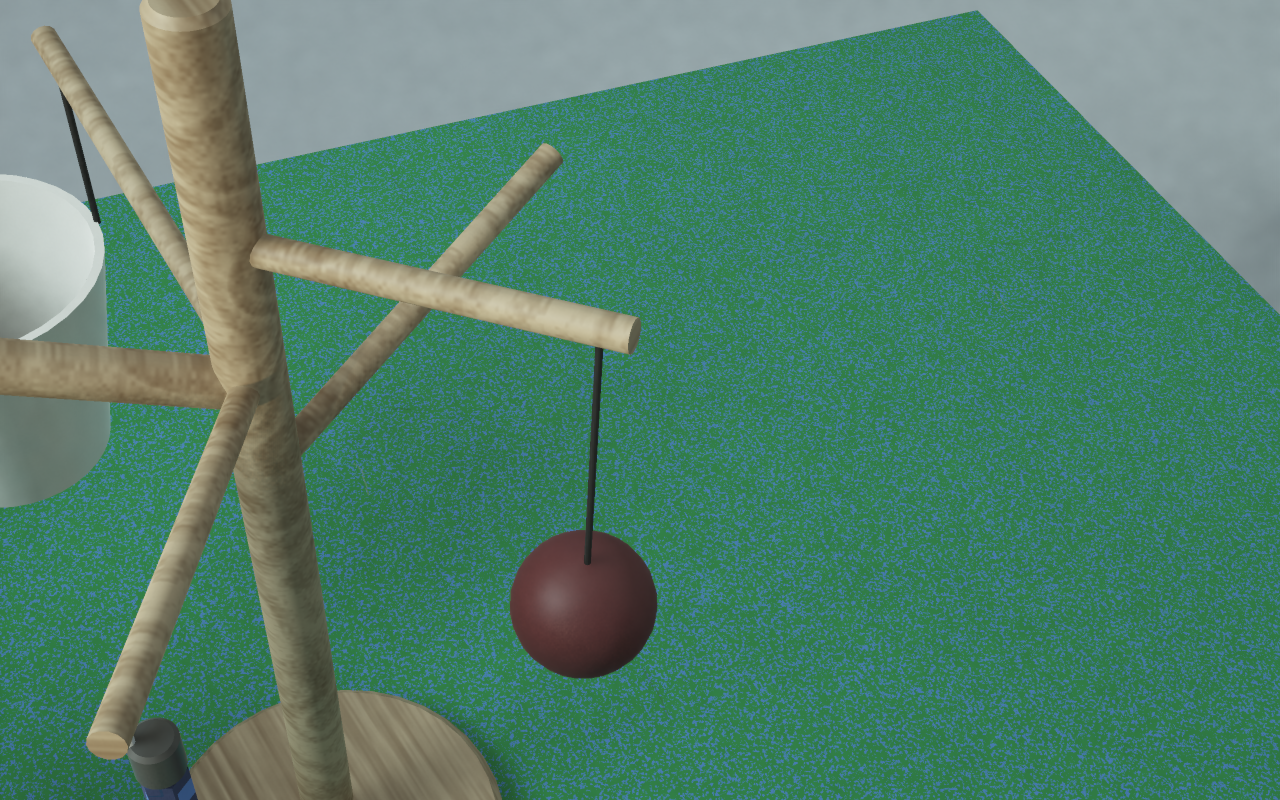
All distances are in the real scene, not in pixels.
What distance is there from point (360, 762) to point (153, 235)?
0.853 ft

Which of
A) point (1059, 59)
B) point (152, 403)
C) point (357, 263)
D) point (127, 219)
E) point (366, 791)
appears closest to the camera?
point (357, 263)

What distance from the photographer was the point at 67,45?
2.026m

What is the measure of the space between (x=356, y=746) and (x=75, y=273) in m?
0.211

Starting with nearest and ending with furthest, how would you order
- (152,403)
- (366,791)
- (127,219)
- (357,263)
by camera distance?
(357,263) < (152,403) < (366,791) < (127,219)

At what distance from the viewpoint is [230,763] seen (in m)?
0.601

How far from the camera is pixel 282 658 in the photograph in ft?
1.585

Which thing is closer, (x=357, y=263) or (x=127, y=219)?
(x=357, y=263)

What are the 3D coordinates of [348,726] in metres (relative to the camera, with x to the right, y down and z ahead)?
(-0.114, 0.128, 0.615)

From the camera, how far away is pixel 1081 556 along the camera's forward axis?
0.712 meters

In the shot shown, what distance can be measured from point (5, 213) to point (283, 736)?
22.4 cm

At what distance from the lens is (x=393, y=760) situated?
1.987ft

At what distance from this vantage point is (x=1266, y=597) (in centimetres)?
70.2

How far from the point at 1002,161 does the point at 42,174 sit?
1.321 metres

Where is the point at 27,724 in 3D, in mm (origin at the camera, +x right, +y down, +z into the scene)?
(-243, 129, 623)

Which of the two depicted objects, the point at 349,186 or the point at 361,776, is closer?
the point at 361,776

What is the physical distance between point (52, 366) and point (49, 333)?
4.06 inches

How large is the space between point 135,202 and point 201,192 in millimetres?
91

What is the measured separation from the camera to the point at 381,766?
604 millimetres

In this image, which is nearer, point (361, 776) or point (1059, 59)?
point (361, 776)

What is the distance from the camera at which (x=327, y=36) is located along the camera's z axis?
2.073 m

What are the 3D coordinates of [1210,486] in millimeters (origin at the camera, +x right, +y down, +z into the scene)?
(271, 41, 745)

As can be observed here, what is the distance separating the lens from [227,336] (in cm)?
38.0
